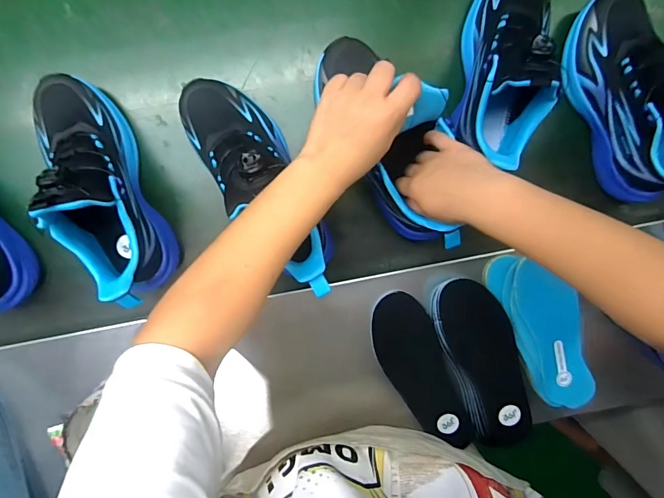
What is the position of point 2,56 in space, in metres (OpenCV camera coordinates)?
(-0.368, -0.215, 0.450)

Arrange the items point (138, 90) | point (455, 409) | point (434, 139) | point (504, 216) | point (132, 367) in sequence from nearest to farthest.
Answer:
point (132, 367), point (504, 216), point (434, 139), point (138, 90), point (455, 409)

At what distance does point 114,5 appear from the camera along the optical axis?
45.4 centimetres

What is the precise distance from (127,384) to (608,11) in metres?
0.585

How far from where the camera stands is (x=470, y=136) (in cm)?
42.4

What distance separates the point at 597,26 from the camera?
0.450 metres

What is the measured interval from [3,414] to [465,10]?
28.70 inches

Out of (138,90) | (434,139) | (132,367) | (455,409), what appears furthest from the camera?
(455,409)

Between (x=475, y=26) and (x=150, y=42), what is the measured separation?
369 millimetres

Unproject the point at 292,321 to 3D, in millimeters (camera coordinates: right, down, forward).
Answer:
(-52, 95, 526)

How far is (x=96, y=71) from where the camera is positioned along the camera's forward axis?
1.510 feet

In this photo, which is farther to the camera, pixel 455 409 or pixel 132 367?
pixel 455 409

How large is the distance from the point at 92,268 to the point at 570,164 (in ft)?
1.915

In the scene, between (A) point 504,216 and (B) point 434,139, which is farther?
(B) point 434,139

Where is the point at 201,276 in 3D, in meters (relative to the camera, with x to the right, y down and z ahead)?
(-0.093, 0.020, 0.288)

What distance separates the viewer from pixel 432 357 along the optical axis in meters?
0.502

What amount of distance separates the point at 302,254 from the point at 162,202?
0.633 ft

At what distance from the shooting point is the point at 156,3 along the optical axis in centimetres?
45.6

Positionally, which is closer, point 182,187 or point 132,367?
point 132,367

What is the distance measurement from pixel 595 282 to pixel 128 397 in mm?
321

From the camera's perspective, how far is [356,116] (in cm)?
32.5

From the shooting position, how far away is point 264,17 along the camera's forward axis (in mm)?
468

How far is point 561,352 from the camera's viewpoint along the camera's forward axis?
0.505 m
